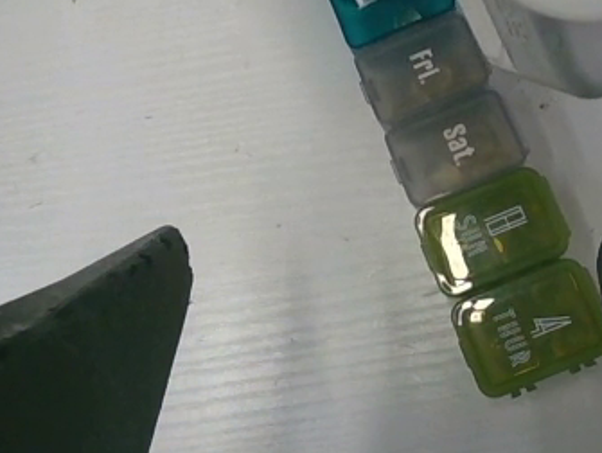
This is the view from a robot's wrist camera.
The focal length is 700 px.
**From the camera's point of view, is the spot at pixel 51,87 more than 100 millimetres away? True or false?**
true

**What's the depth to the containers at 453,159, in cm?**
about 20.7 centimetres

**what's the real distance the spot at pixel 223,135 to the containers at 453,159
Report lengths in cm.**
about 8.9 centimetres

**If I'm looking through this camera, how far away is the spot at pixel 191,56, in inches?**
about 10.4 inches

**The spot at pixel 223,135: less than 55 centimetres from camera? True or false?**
true

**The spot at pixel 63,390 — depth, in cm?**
about 10.4 centimetres

